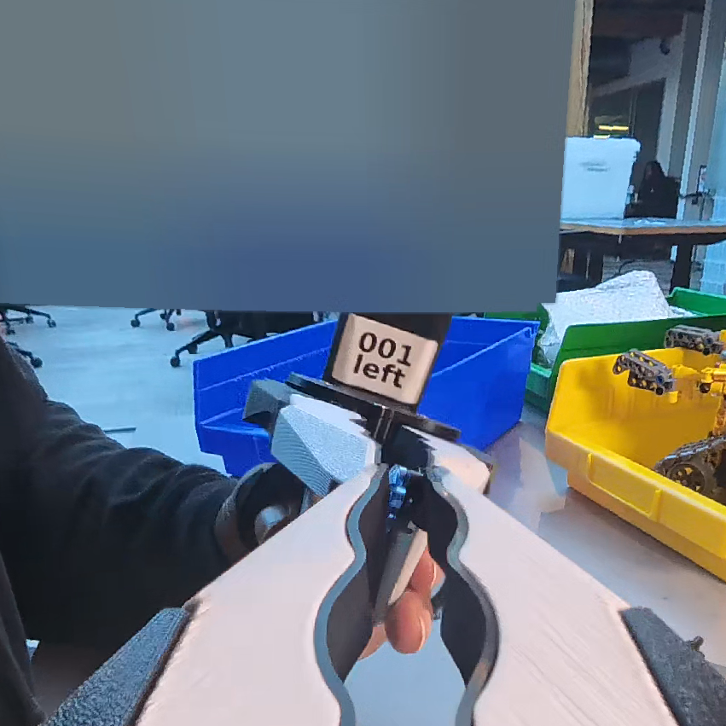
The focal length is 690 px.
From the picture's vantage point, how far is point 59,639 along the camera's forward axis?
37.8 centimetres

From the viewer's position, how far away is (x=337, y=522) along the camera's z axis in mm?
111

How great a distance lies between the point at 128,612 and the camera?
366 millimetres

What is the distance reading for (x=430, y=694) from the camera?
30.6 cm

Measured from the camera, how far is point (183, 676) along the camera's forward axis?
7.8 centimetres

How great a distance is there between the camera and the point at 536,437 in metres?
0.688
